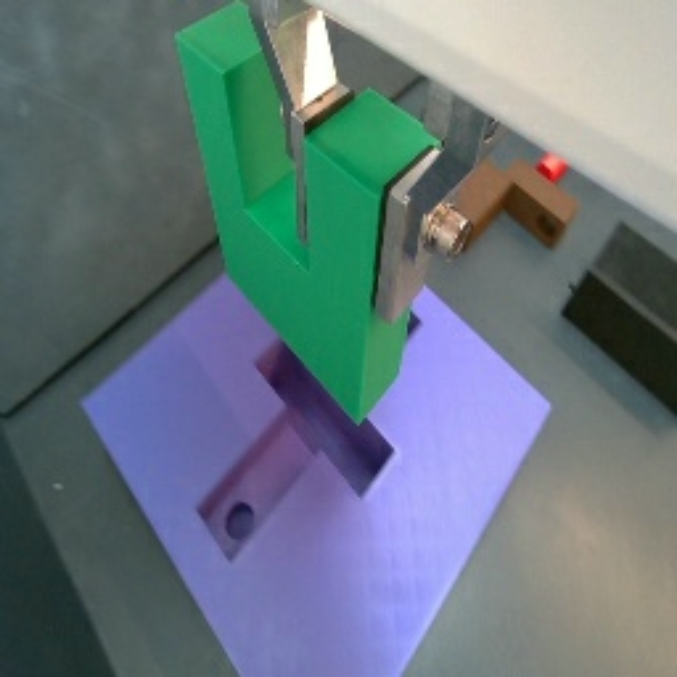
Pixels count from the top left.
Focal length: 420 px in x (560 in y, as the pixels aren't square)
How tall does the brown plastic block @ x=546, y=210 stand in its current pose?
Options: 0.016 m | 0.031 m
0.031 m
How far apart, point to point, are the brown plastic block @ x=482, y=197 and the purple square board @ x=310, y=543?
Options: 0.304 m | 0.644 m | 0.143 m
0.304 m
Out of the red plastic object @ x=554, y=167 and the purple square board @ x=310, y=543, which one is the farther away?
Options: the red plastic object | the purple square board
the red plastic object
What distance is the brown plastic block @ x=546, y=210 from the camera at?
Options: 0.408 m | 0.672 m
0.408 m
